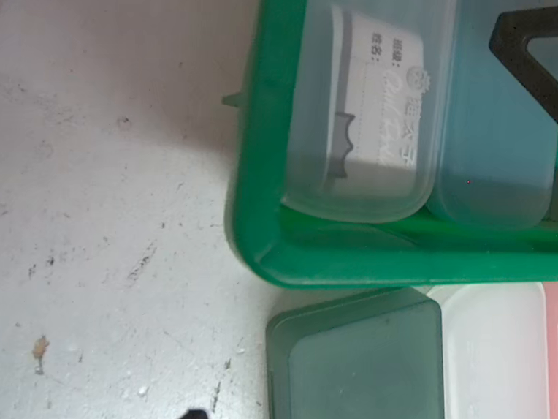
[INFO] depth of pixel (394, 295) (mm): 209
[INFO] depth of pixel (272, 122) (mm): 137
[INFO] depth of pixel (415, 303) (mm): 201
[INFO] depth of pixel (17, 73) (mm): 176
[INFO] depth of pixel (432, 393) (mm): 209
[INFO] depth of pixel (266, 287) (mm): 206
